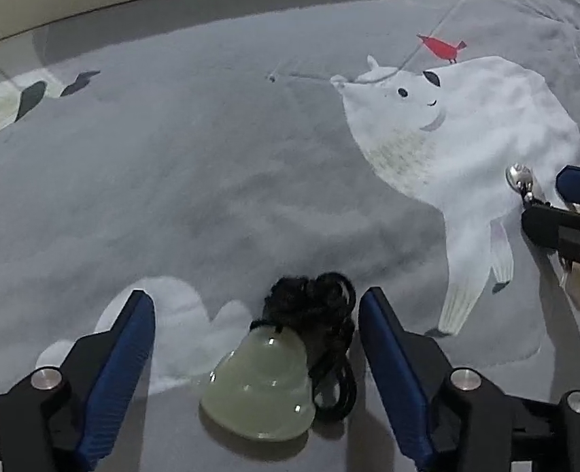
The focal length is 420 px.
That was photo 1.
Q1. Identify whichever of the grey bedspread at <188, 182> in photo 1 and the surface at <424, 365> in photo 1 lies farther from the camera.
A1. The grey bedspread at <188, 182> in photo 1.

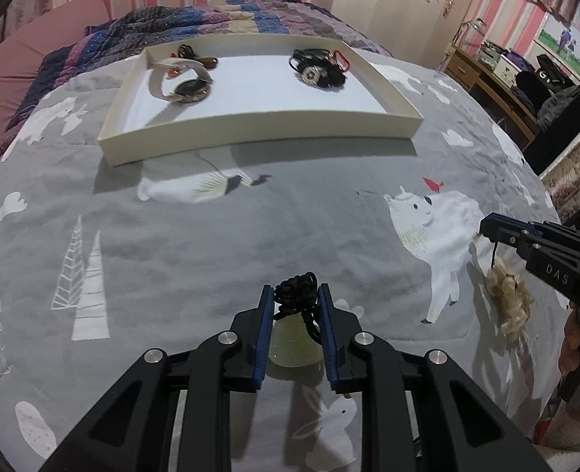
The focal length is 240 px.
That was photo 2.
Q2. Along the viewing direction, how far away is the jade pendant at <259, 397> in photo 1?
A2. 109 millimetres.

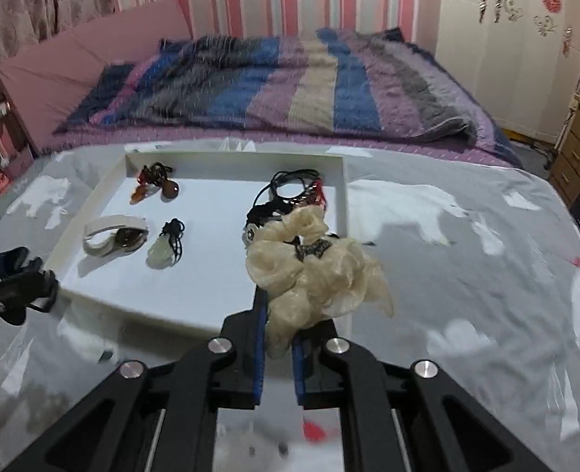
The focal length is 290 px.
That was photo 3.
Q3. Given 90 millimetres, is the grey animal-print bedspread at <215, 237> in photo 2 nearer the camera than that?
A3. No.

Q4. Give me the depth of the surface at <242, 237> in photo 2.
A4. 163 millimetres.

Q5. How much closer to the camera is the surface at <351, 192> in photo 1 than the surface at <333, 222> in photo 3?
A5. 173 millimetres.

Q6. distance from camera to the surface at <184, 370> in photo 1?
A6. 120 millimetres.

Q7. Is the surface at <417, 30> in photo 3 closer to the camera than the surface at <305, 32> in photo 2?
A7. No.

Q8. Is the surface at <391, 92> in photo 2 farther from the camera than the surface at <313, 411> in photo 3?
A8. Yes.

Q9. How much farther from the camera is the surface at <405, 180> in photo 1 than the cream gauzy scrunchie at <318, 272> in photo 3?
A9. 48 millimetres.

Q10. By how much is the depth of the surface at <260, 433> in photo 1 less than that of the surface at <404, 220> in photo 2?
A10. 85 millimetres.

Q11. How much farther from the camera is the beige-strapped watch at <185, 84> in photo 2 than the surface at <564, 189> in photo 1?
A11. 45 millimetres.

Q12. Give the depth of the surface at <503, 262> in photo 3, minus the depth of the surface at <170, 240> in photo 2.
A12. 123 millimetres.

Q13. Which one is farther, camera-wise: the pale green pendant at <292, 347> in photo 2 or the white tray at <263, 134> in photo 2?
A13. The white tray.

